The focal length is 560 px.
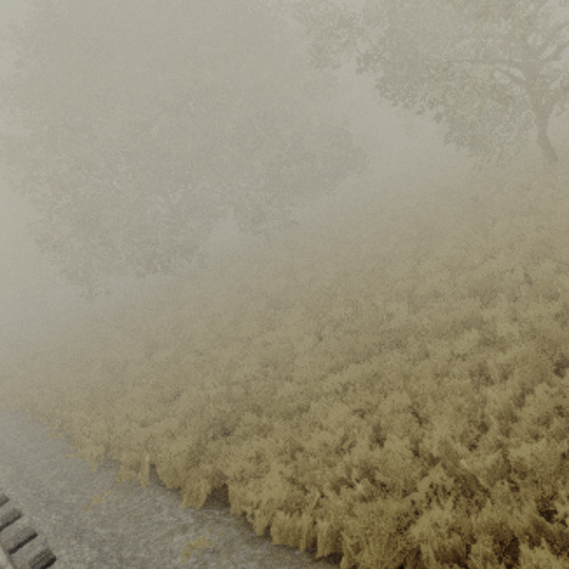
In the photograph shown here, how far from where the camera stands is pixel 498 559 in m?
5.49

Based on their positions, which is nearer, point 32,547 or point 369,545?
point 369,545

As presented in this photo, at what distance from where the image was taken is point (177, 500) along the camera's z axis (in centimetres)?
887

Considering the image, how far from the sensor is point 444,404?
712cm

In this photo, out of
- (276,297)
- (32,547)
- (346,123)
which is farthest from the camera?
(346,123)

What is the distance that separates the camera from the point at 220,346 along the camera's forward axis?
661 inches

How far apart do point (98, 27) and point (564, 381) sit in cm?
2739

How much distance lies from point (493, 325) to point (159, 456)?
631cm

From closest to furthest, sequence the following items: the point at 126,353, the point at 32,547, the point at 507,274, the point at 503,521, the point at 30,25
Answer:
the point at 503,521 < the point at 32,547 < the point at 507,274 < the point at 126,353 < the point at 30,25

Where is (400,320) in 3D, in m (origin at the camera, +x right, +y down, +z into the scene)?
(2.48, 0.73, 11.60)

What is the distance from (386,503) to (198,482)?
3939mm

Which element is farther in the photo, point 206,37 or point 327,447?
point 206,37

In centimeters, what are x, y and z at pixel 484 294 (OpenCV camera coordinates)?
(409, 19, 1096)

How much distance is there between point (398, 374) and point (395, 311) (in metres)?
3.65

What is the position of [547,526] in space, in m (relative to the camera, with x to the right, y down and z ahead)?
(2.52, 2.29, 5.25)

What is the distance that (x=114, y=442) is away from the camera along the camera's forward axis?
12.3 metres

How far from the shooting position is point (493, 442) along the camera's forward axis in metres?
6.73

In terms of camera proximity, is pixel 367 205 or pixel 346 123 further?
pixel 346 123

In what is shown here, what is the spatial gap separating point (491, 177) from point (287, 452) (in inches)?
666

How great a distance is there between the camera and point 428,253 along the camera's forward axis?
16070mm

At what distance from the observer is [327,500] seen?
784 centimetres

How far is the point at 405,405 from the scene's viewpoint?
8.48 meters
